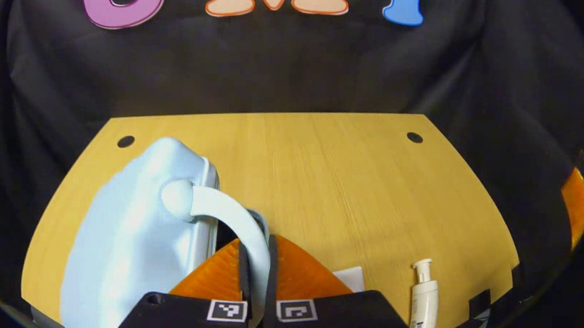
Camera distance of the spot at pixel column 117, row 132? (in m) 0.500
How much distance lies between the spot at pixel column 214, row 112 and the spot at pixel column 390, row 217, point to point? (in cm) 53.3
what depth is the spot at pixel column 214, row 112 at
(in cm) 60.8
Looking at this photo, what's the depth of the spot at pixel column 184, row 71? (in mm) 483
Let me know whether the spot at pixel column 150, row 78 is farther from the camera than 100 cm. no
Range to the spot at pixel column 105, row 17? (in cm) 29.5
